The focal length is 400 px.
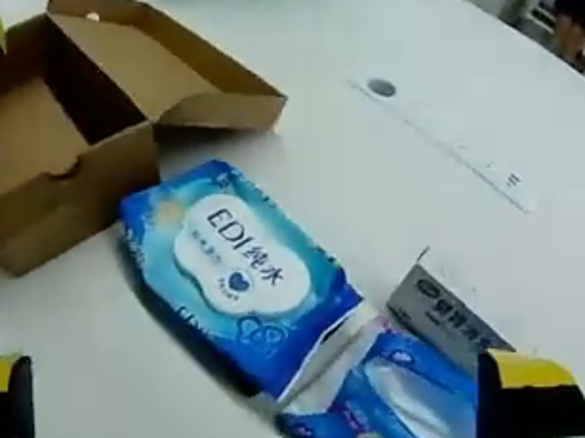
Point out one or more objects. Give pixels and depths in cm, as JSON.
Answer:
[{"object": "tabletop", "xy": [500, 98], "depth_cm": 56.2}, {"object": "larger blue wet-wipe pack", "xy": [233, 269], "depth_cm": 28.0}, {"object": "shoe box", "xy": [23, 202], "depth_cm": 23.9}, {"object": "crumpled blue soft pack", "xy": [395, 412], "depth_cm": 21.5}, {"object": "small grey carton", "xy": [452, 307], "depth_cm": 26.7}]

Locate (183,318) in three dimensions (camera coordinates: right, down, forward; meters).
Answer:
(-0.072, 0.069, 0.259)

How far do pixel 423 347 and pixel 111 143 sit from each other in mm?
262

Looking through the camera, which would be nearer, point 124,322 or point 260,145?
point 124,322

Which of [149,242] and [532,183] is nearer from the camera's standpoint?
[149,242]

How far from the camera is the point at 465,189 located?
16.51 inches

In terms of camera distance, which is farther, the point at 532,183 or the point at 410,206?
the point at 532,183

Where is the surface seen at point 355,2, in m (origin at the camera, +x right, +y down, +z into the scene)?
(0.133, -0.423, 0.706)

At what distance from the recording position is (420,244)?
364 millimetres

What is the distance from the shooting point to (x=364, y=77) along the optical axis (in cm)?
52.7

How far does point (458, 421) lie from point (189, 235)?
0.745 ft

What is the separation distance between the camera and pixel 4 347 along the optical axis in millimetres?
242

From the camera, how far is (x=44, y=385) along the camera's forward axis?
0.234 m

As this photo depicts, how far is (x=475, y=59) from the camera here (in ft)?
2.069

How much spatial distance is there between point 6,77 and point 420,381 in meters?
0.554

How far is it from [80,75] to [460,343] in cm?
43.5

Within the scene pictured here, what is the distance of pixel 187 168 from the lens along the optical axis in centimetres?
38.2

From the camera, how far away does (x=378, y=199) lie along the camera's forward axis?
0.391 m
